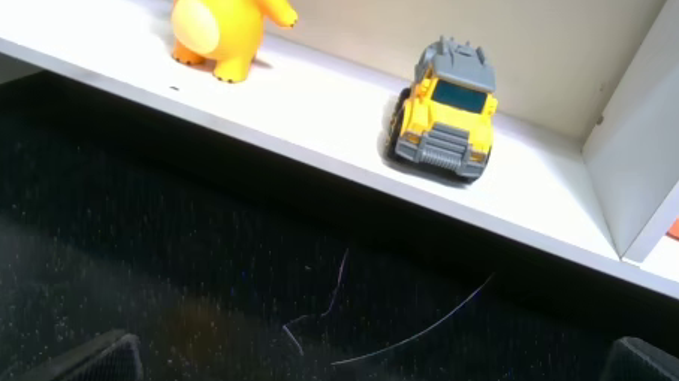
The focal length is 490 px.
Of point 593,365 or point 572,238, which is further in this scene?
point 593,365

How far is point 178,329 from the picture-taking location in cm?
28.4

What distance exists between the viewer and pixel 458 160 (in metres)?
0.297

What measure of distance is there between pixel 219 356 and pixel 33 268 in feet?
0.426

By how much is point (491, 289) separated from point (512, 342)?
0.185ft

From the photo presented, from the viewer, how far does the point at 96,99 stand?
487mm

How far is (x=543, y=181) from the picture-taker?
1.186 feet

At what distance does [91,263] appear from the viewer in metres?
0.310

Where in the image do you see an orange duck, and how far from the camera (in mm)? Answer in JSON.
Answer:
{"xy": [223, 15], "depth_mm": 338}

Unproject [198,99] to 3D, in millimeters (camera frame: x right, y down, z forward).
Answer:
(-96, -61, 333)

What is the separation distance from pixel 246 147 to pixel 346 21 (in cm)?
15.2

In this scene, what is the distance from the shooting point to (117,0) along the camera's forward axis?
0.463m

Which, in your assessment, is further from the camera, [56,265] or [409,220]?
[409,220]

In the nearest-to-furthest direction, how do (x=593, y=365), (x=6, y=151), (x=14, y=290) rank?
(x=14, y=290) → (x=593, y=365) → (x=6, y=151)

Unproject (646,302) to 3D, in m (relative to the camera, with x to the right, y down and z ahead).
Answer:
(0.276, 0.101, 0.425)

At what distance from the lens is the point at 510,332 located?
1.152 feet

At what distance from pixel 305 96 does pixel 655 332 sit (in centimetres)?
34.6

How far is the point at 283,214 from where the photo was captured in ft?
1.332

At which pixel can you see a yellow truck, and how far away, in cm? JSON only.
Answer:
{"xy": [444, 114], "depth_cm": 29.6}
